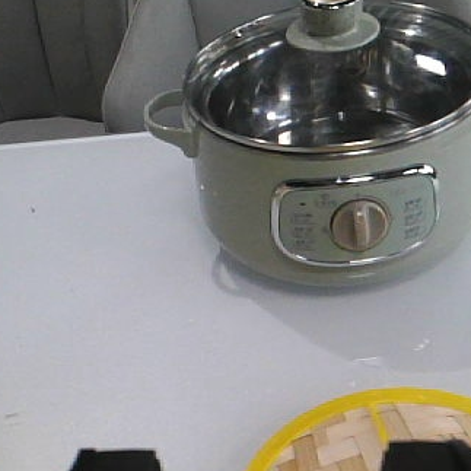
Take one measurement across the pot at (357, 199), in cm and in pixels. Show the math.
Actual size ≈ 24.8 cm
Opposite edges: (266, 275), (375, 4)
Size in the image = √((375 − 266)² + (275 − 4)²) = 292 px
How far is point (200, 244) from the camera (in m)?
0.652
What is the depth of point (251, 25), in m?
0.611
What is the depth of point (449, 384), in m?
0.507
